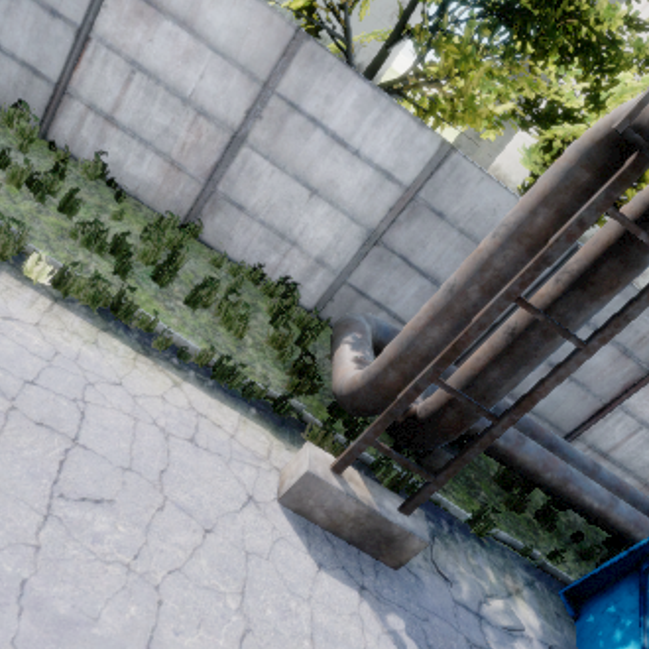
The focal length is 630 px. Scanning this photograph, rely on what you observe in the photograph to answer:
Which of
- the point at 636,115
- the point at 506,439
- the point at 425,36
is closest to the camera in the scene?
the point at 636,115

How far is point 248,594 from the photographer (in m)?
5.68

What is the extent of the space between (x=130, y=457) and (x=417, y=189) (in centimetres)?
720

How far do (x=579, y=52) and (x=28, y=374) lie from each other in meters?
11.2

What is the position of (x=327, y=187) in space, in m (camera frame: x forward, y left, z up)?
(11.32, 0.04, 2.27)

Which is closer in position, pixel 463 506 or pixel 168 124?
pixel 463 506

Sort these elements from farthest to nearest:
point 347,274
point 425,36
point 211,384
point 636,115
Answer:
point 425,36
point 347,274
point 211,384
point 636,115

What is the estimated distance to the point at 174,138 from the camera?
10900mm

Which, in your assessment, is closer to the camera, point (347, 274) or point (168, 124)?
point (168, 124)

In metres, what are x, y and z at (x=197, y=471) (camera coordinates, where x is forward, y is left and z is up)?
(6.61, 1.40, -1.61)

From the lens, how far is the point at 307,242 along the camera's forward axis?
11.7 m

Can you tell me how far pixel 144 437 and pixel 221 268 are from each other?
17.5 feet

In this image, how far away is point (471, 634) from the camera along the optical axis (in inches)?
296

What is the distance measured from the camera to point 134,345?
25.3 feet

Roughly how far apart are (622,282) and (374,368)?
8.41ft

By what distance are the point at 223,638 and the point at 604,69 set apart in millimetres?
13761

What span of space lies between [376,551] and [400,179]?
644cm

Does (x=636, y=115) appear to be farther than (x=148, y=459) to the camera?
No

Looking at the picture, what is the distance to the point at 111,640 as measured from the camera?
439cm

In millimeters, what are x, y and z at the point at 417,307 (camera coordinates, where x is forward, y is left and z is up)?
(12229, -1641, 232)

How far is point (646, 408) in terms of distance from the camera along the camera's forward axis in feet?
43.5

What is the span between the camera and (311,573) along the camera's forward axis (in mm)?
6508

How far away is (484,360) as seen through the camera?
7308 millimetres
